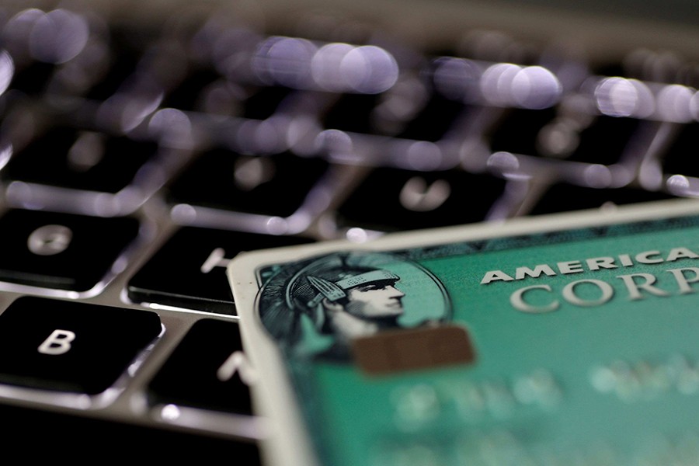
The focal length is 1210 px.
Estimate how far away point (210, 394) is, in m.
0.111
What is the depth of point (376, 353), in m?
0.108
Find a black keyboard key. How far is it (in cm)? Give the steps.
Location: (197, 269)
Endpoints: (129, 295), (306, 239)
Size in pixels = sqrt((306 - 129)^2 + (295 - 239)^2) = 186 px
Real size: about 1.9 cm
Distance from the camera = focal length * real size / size in pixels = 1210 * 1.9 / 186 = 12.4 cm
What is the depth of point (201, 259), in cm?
12.6
